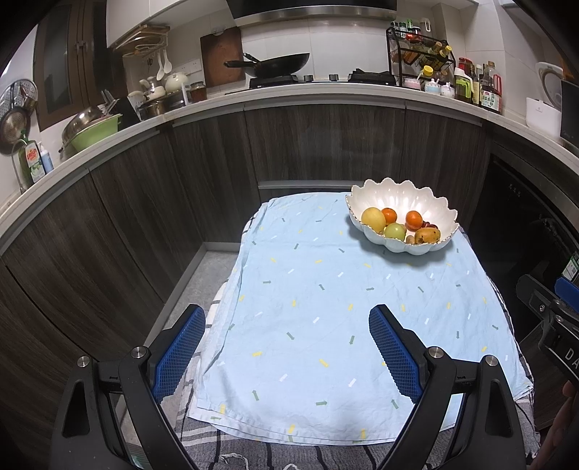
How far from pixel (296,119) is pixel (284,201)? Give it in cm. Number only.
33.6
How far from pixel (309,270) is pixel (140,130)? Give it in cm. Number only.
79.1
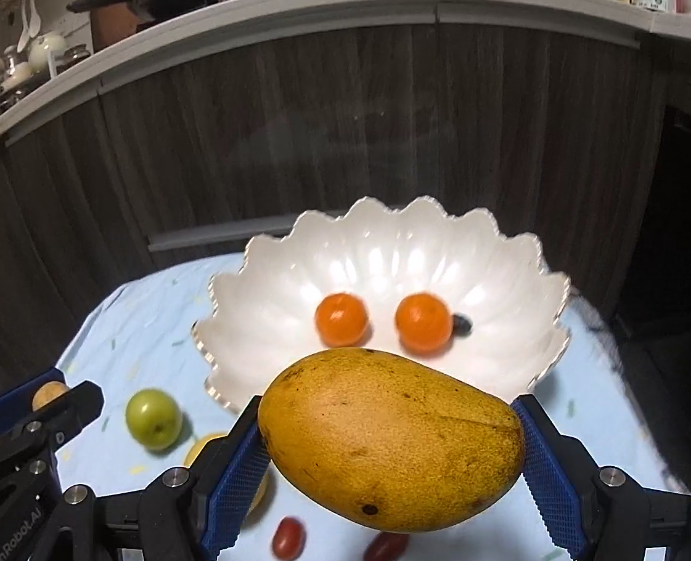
How far from pixel (476,166) is pixel (661,441)? Give it in cm. Number only.
64.2
How far from pixel (524,79) is pixel (131,483)? Give it in cm. Number only.
69.6
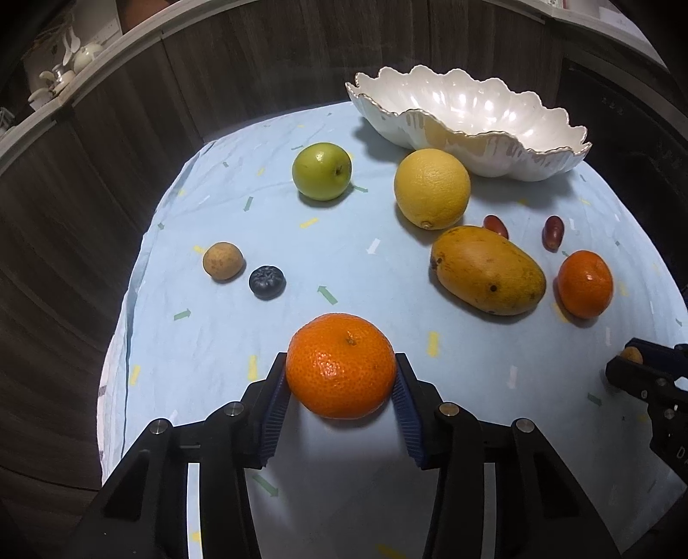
How far from pixel (195,344) is pixel (442,281)? Give it in cm. Number only.
15.3
How far from pixel (213,434) is pixel (467,122)? Give it in cm. Number only.
41.4
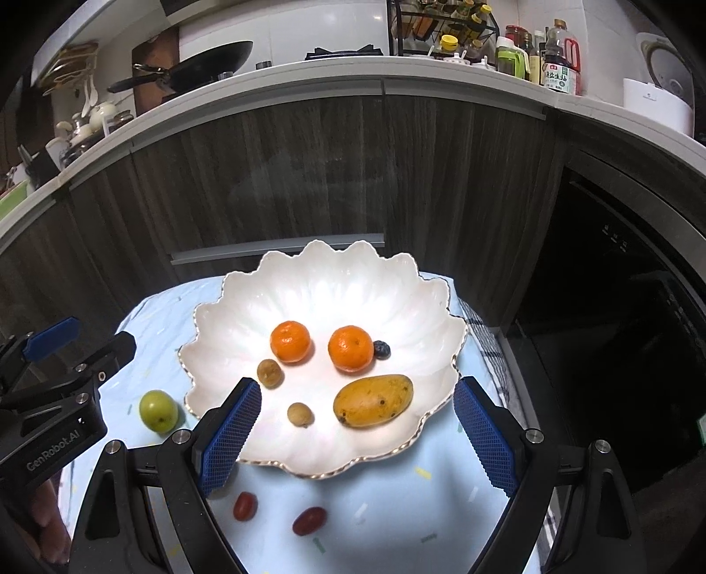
How far from pixel (257,459) is pixel (365,520)? Give it in cm. Number only.
10.4
How far from pixel (446,356) is pixel (305,347)? Give it in cm. Number only.
14.3
